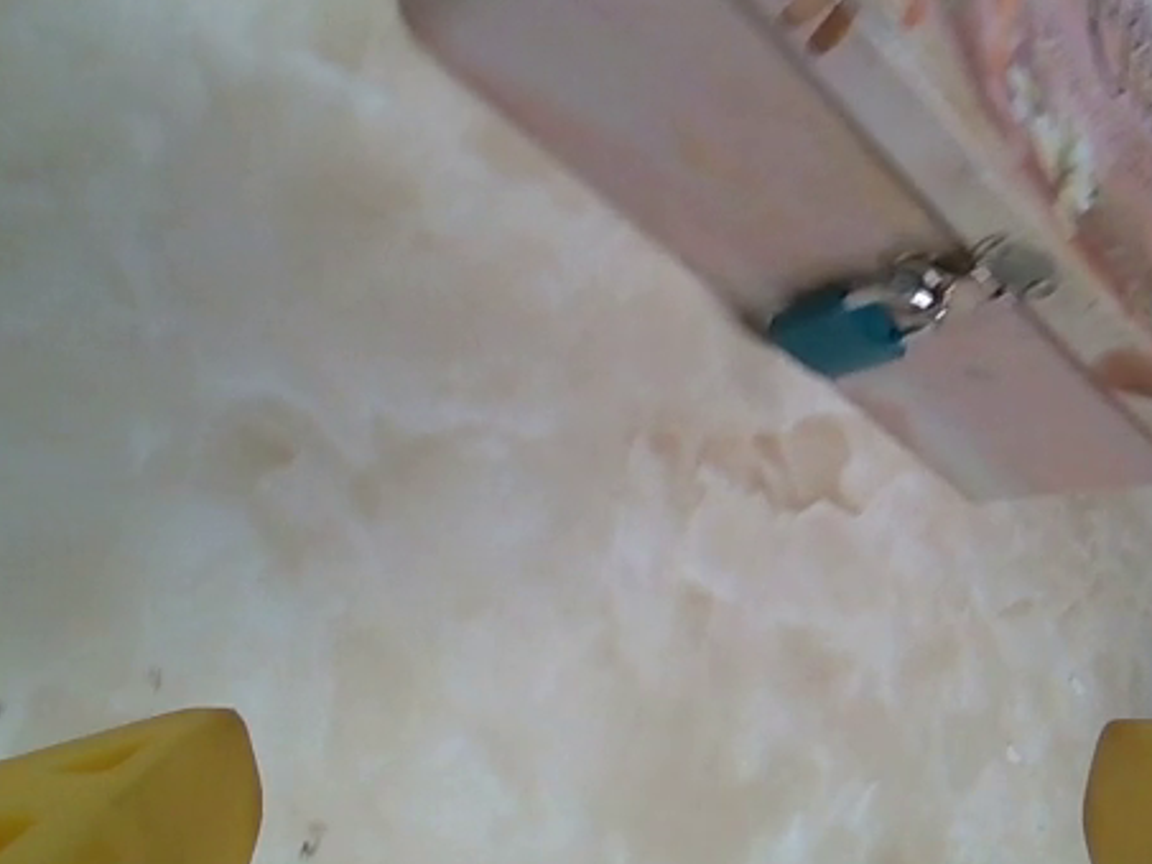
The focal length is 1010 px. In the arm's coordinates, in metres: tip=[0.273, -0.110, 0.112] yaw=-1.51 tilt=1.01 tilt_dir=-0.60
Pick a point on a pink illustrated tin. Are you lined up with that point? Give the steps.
Pink illustrated tin: at (936, 11)
Spot straight below the gripper: (242, 725)
Gap right in the image ≈ 0.079 m
Gap up in the image ≈ 0.129 m
Image right, in the arm's axes = (cos(yaw), sin(yaw)) = (cos(-1.51), sin(-1.51)) = (0.061, -0.998)
Image up, in the arm's axes = (-sin(yaw), cos(yaw)) = (0.998, 0.061)
Move = gap right * image right + gap up * image up = 0.079 * (0.061, -0.998) + 0.129 * (0.998, 0.061) = (0.134, -0.071) m
Goal = tip + move = (0.273, -0.110) + (0.134, -0.071) = (0.407, -0.181) m
Length of the move = sqrt(0.134^2 + (-0.071)^2) = 0.152 m
Lined up (within 0.02 m)? 0.152 >= 0.02, so no
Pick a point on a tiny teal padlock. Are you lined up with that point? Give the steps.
Tiny teal padlock: at (839, 327)
Spot straight below the gripper: (242, 725)
Gap right in the image ≈ 0.114 m
Gap up in the image ≈ 0.088 m
Image right, in the arm's axes = (cos(yaw), sin(yaw)) = (cos(-1.51), sin(-1.51)) = (0.061, -0.998)
Image up, in the arm's axes = (-sin(yaw), cos(yaw)) = (0.998, 0.061)
Move = gap right * image right + gap up * image up = 0.114 * (0.061, -0.998) + 0.088 * (0.998, 0.061) = (0.095, -0.108) m
Goal = tip + move = (0.273, -0.110) + (0.095, -0.108) = (0.368, -0.218) m
Length of the move = sqrt(0.095^2 + (-0.108)^2) = 0.144 m
Lined up (within 0.02 m)? 0.144 >= 0.02, so no
